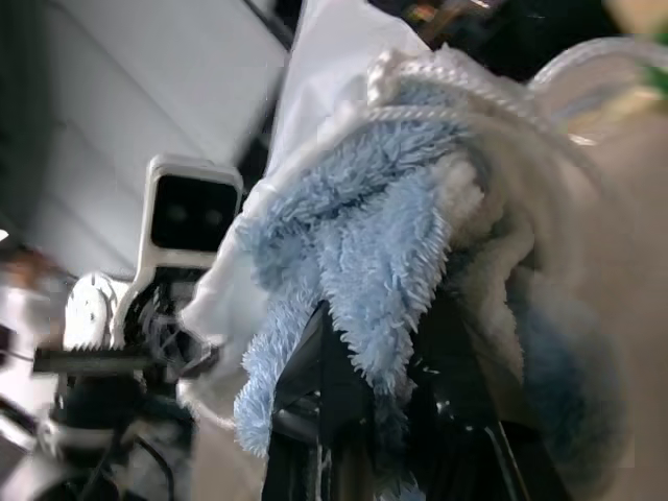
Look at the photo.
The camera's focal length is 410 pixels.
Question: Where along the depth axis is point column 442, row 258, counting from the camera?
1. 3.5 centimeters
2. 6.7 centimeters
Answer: 2.

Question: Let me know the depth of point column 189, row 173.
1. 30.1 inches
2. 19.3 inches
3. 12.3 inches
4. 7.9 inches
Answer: 4.

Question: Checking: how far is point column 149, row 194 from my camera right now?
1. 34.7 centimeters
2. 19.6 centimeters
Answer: 2.

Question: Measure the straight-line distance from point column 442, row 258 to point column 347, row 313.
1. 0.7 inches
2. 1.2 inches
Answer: 1.

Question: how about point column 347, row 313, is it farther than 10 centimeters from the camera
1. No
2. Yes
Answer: 1.

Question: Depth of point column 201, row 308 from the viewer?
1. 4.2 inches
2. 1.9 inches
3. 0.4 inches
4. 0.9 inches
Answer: 1.

